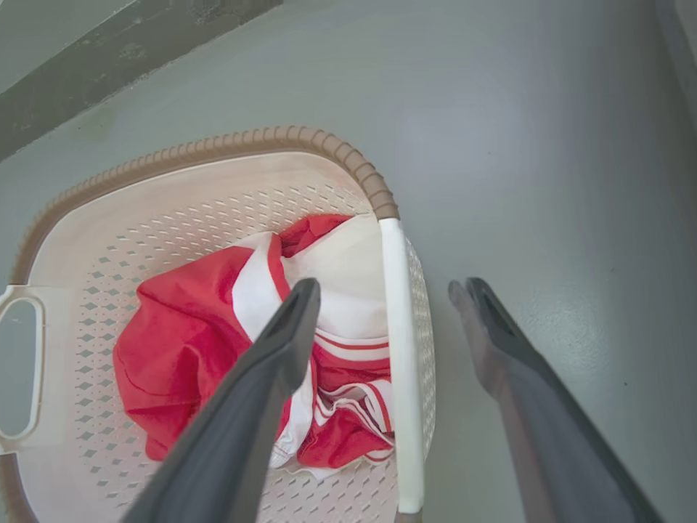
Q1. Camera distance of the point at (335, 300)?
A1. About 23.9 centimeters

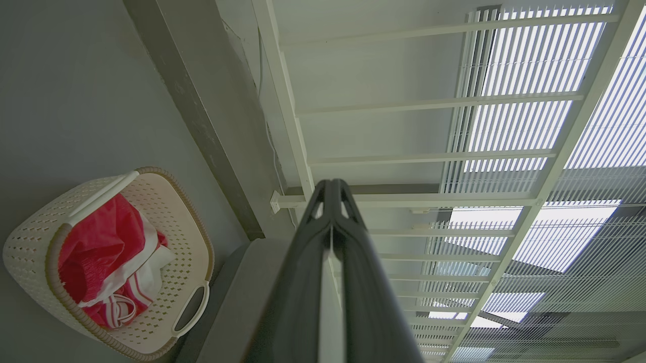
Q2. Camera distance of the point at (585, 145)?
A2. About 93.2 centimeters

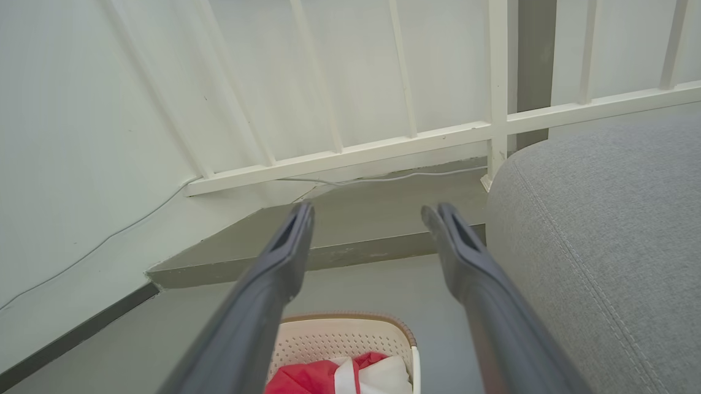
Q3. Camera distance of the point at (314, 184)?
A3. About 112.6 centimeters

